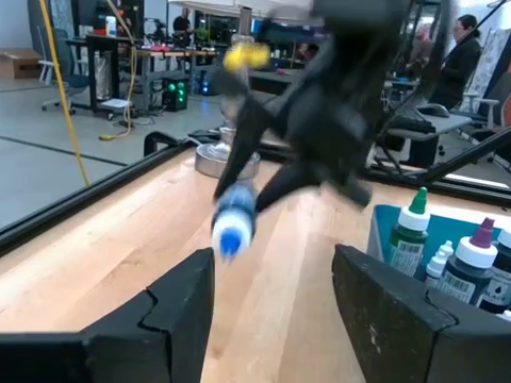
Q1. If a visual-servo error is the blue bottle at pixel (232, 228)'s pixel position minus the purple-tipped bottle at pixel (466, 275)'s, does the x part of that error point left or right?
A1. left

Q2. If the arms must not cross, with one working from the image's left and the other from its right, which object goes to the left arm, the green-tipped bottle at pixel (410, 232) or the blue bottle at pixel (232, 228)?
A2. the blue bottle

Q3. To get the purple-tipped bottle at pixel (466, 275) closer to the gripper, should someone slide it left or right in the camera image?
A3. left

Q4. After a left-right mirror of this image, would the green-tipped bottle at pixel (410, 232) sit in the left or right half?
A4. left

